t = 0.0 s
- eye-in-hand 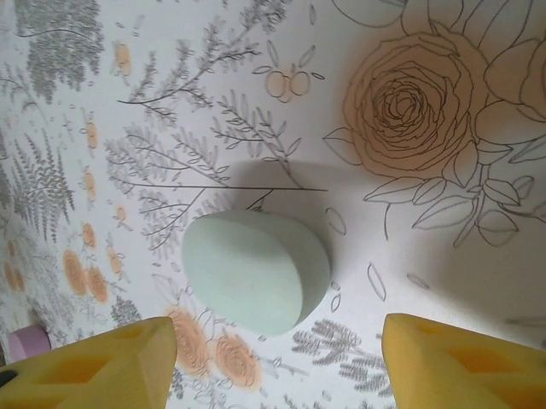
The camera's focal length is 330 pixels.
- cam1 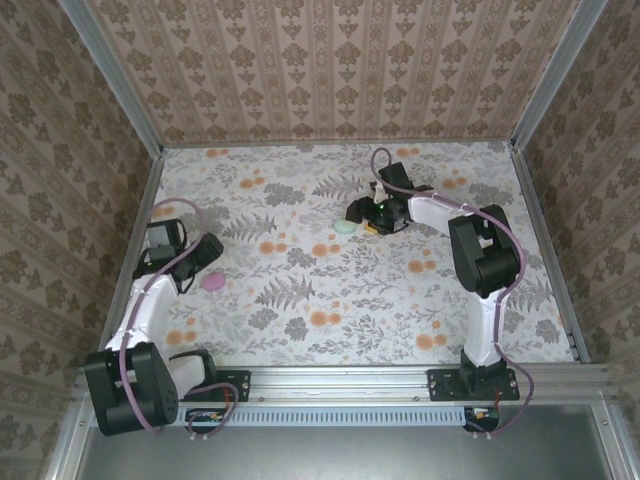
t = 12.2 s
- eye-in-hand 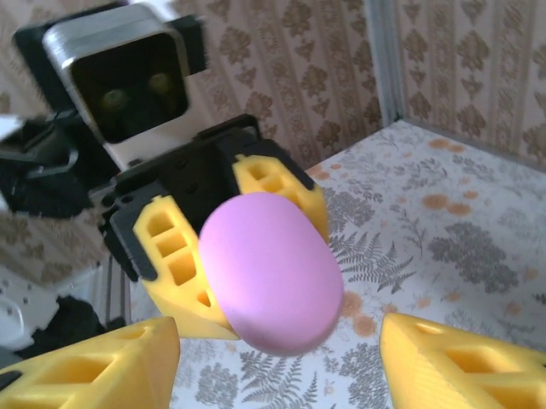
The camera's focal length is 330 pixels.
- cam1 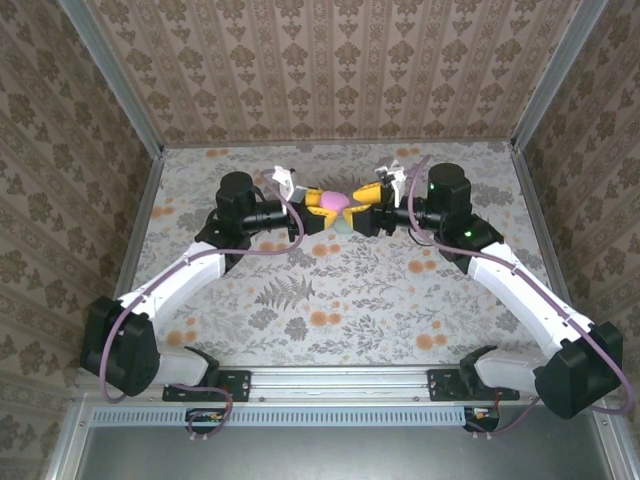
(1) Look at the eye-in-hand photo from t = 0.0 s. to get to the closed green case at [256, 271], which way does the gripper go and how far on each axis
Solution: Left 0.7 centimeters, up 0.5 centimeters and forward 2.1 centimeters
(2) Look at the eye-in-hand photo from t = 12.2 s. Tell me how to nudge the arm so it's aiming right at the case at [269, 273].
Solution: Left 0.3 centimeters and up 0.9 centimeters
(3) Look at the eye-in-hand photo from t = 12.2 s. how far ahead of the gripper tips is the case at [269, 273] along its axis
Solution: 1.4 centimeters
